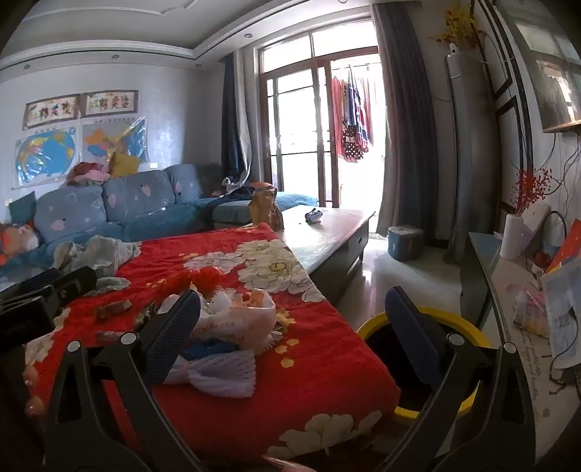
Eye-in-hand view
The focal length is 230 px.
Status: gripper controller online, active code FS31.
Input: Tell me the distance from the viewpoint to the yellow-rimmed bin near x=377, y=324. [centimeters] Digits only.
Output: 39
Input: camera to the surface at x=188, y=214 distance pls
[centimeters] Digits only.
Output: 219
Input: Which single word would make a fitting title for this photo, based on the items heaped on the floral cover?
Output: Laundry
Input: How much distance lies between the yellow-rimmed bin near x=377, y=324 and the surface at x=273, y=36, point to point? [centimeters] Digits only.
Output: 341
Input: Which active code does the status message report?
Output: The active code is FS31.
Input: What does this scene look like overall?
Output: A living room with a blue sofa against the left wall and a tall window or glass door at the back. A surface with a red floral cover in the foreground holds a pile of crumpled clothes or cloths, and a round container stands beside it. Black gripper parts show along the bottom of the view.
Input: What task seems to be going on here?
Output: Tidying up clothes or laundry
